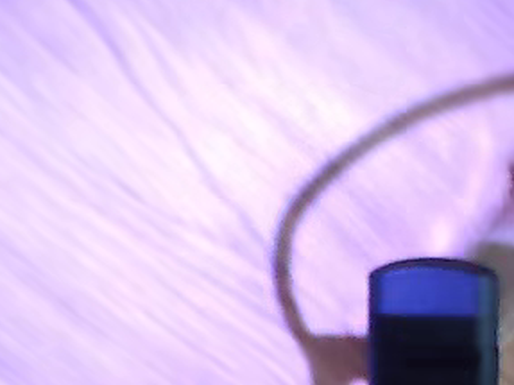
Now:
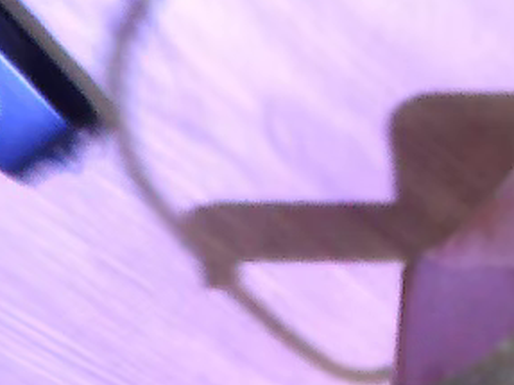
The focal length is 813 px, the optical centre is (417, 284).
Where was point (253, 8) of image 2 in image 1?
[340, 236]
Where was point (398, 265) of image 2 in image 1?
out of view
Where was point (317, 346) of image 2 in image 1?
out of view
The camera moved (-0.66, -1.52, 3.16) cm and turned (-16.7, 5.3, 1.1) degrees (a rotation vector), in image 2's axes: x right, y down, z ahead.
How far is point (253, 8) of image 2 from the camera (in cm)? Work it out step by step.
Same point in image 1: (340, 236)
Lens distortion: small
Corrected for the turn = (340, 236) rotated by (16.7, -5.3, -1.1) degrees = (252, -13)
Disparity in y = -13 − 8 = -21 px
Pixels from centre = -13 − 284 = -297 px
Depth = (focal length × move down − pixels from centre × move ahead) ÷ disparity = (813 × (-1.52) − (-297) × 3.16) ÷ (-21) = (-1235.76 − (-938.52)) ÷ (-21) = -297.24 ÷ (-21) = 14.2 cm
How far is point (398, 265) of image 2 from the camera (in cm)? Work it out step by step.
Same point in image 1: out of view, so can't triangulate
Depth by eye ≈ 16.4 cm
